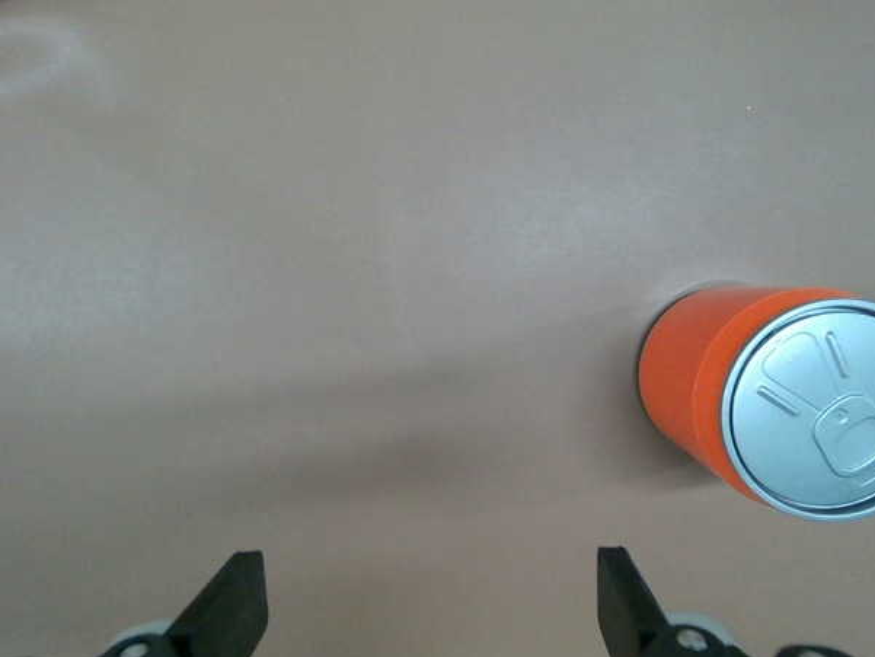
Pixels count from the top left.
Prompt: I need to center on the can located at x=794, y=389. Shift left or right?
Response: The can located at x=794, y=389? right.

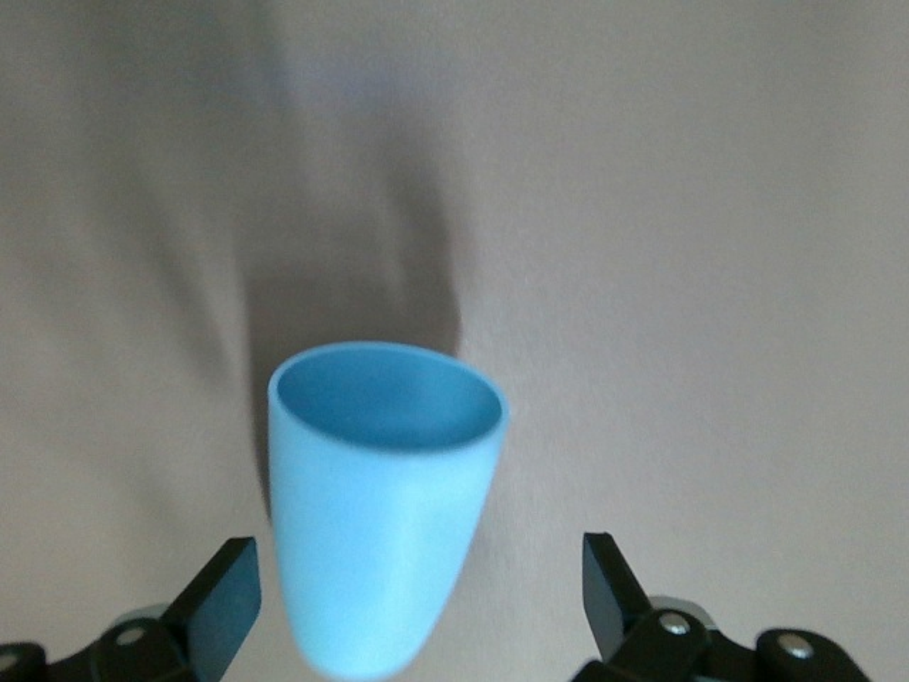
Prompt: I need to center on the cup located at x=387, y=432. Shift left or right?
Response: The cup located at x=387, y=432? left.

